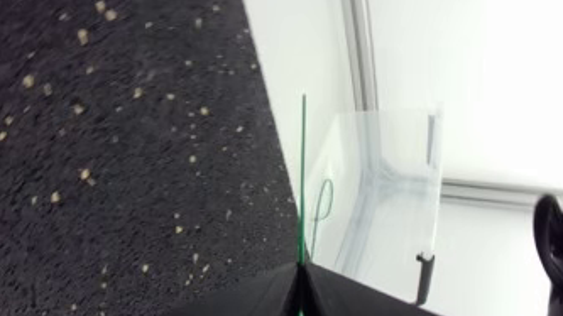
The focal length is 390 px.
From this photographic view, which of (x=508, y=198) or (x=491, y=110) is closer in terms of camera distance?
(x=491, y=110)

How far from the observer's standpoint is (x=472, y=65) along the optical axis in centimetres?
64.2

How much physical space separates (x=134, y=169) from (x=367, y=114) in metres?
0.464

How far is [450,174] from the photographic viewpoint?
2.728 feet

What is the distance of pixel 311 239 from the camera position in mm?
546

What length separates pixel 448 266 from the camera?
696 mm

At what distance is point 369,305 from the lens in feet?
0.216

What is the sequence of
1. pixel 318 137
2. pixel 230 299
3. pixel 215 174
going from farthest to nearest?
pixel 318 137
pixel 215 174
pixel 230 299

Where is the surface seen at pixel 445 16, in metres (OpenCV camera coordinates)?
(0.285, -0.254, 0.602)

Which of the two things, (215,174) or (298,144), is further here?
(298,144)

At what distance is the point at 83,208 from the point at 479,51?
67.4 centimetres

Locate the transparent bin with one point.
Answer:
(389,156)

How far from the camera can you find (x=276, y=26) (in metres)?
0.397

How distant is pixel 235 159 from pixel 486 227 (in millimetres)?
659

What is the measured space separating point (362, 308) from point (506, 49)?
0.695 meters

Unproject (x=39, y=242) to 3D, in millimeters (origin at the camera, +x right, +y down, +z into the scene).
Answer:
(-115, 39, 153)

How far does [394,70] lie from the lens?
715mm

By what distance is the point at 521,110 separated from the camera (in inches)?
25.76
